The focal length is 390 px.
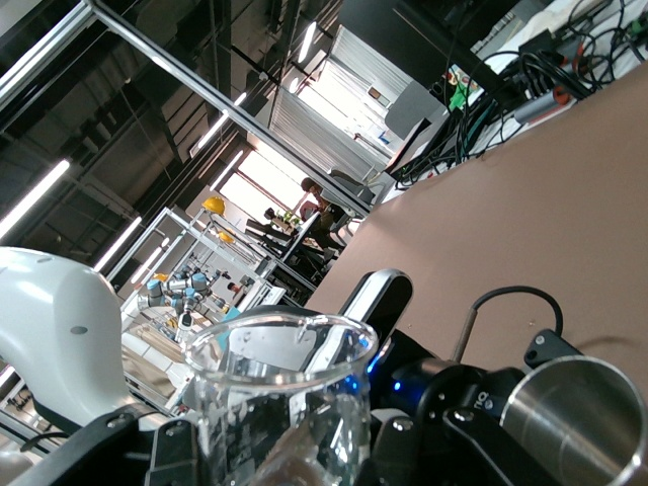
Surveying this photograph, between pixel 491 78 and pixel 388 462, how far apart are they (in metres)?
0.90

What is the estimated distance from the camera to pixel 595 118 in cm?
49.5

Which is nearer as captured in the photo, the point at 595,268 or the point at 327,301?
the point at 595,268

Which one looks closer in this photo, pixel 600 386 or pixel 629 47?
pixel 600 386

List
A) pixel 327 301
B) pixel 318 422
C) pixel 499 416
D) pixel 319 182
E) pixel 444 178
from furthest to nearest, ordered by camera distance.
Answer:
pixel 319 182, pixel 327 301, pixel 444 178, pixel 499 416, pixel 318 422

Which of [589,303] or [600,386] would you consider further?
[589,303]

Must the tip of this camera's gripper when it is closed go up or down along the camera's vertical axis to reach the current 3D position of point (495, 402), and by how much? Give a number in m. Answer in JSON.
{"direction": "down", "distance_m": 0.026}

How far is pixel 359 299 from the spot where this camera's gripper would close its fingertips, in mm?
127

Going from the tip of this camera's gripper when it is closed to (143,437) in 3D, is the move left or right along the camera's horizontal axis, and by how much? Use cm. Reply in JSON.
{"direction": "left", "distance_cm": 4.0}

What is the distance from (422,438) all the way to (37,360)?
0.43m

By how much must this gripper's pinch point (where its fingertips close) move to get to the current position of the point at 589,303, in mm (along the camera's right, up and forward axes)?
(227, 12, 155)

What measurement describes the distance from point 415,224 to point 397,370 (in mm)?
636

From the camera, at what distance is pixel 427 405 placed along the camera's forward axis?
0.724ft

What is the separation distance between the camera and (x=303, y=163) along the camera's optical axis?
1361mm

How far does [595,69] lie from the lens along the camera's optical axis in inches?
23.31

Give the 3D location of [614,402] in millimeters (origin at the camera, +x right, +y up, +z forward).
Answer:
(106, -58, 143)

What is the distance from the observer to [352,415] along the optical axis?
110 mm

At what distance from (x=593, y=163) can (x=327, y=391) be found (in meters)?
0.47

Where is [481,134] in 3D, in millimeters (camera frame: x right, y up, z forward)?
(364, 259, 915)

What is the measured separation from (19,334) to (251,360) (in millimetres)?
391

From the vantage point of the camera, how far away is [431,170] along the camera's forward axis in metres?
1.07

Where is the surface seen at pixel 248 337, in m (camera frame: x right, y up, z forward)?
(-0.027, -0.032, 0.135)

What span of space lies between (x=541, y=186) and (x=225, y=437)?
524mm

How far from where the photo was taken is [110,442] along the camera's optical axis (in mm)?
96

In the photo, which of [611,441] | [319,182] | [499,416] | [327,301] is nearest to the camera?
[611,441]

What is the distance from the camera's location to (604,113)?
48.3cm

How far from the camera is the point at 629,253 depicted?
0.32 m
